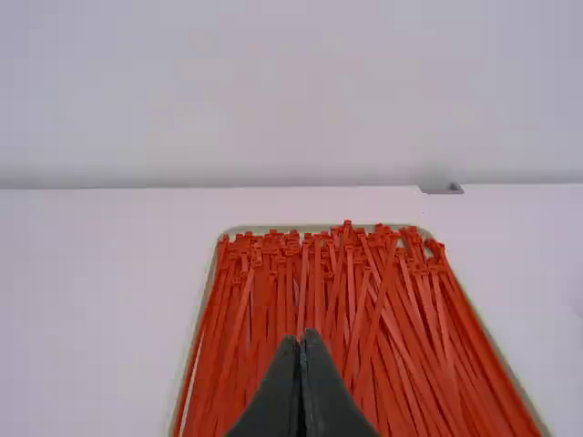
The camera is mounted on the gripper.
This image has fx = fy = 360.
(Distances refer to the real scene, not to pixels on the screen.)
(1) Distance between the spot at (x=347, y=96) and the spot at (x=66, y=116) please
Solution: That's roughly 40.9 cm.
(2) What is the depth value of the spot at (x=490, y=301)?
Solution: It's about 35.9 cm away.
(3) How far from the camera would you say the spot at (x=506, y=83) is?
Solution: Roughly 52.2 cm from the viewpoint.
(4) Order the spot at (x=260, y=208) and the spot at (x=135, y=338) by distance to the camera: which is closest?
Solution: The spot at (x=135, y=338) is the nearer one.
(5) What distance separates the spot at (x=219, y=230) from the camera?
Solution: I'd estimate 45.8 cm.
(6) What's the depth to the spot at (x=66, y=116)?
Solution: It's 51.1 cm away.
